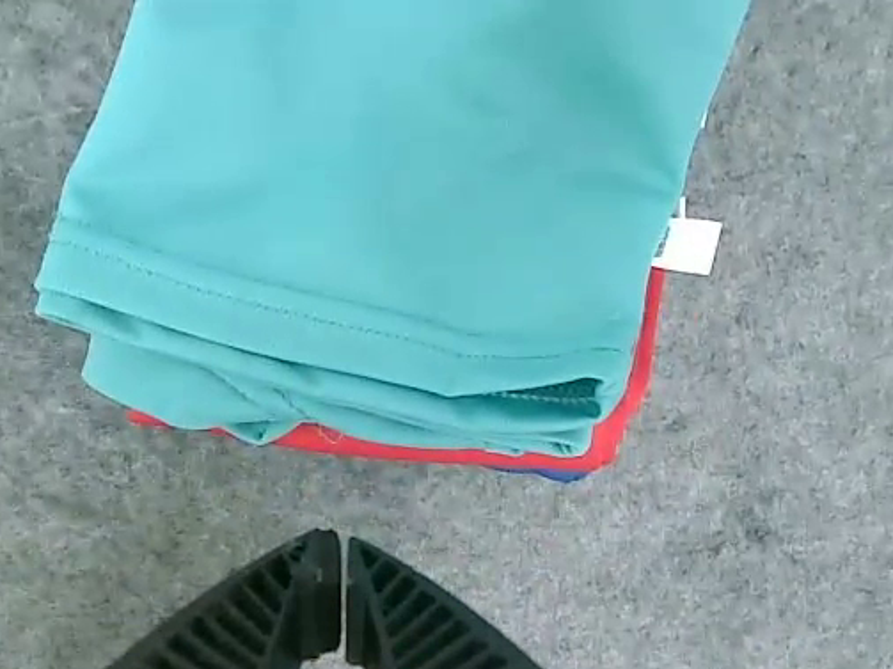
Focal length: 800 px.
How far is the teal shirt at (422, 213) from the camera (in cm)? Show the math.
True span ≈ 15.5 cm
Edge pixels: (70, 172), (714, 247)
Span in pixels = sqrt((714 - 70)^2 + (247 - 172)^2) = 648 px
Depth = focal length * true span / span in pixels = 800 * 15.5 / 648 = 19.1 cm
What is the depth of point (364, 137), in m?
0.189
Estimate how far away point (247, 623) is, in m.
0.109
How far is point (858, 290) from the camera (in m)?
0.299
